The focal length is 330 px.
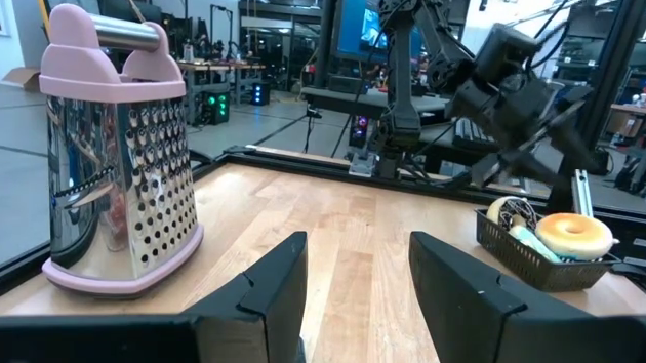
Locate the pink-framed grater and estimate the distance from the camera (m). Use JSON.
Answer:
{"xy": [117, 151], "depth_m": 0.285}

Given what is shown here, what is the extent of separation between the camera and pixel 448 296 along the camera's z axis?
7.9 centimetres

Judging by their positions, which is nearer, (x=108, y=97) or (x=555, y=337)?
(x=555, y=337)

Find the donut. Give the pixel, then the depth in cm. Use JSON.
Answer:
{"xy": [573, 235], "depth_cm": 42.1}

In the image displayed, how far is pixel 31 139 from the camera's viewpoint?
131.59 inches

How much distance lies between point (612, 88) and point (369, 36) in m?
0.775

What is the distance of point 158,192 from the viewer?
1.081 ft

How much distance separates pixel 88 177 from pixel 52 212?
6.2 cm

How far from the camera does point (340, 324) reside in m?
0.328

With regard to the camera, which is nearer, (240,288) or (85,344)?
(85,344)

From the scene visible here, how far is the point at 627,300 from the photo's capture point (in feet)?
1.373

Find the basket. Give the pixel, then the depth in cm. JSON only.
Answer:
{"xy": [529, 252], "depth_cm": 43.3}

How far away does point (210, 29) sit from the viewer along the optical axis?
4.721m

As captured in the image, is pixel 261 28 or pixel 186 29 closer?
pixel 186 29

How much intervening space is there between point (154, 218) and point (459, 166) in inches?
33.92

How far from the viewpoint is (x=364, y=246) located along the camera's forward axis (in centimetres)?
47.8

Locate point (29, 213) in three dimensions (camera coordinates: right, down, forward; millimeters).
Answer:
(-1804, 199, 2036)

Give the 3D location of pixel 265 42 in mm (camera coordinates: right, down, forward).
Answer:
(-888, -2130, 5111)

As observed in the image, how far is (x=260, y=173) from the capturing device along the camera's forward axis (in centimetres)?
72.0

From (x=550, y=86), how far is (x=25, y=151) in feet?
13.059
